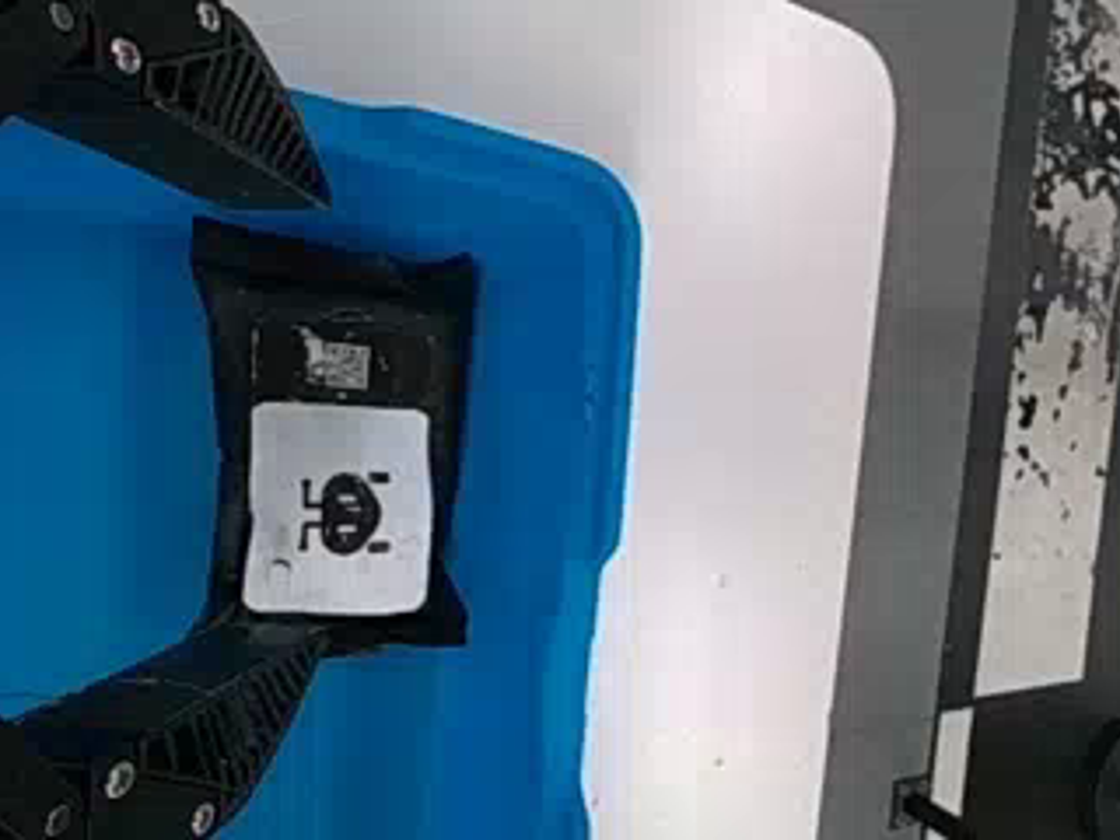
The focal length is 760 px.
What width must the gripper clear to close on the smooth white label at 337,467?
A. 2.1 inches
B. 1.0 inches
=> A.
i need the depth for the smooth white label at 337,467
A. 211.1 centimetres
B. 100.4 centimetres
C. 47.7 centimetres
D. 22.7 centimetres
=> D.
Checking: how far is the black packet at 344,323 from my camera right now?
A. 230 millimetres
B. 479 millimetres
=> A.
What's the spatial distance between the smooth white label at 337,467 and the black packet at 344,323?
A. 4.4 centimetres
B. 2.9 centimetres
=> A.
